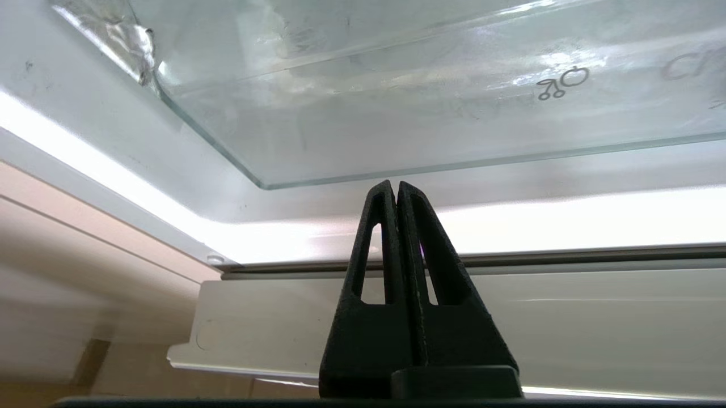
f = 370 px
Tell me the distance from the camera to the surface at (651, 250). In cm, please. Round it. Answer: 18
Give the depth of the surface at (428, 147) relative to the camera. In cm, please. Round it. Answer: 18
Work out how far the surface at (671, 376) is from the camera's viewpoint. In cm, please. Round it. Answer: 15
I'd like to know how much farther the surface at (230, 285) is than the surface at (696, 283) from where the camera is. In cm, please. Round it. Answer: 8
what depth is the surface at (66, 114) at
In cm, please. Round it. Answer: 16
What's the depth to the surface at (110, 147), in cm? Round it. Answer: 18
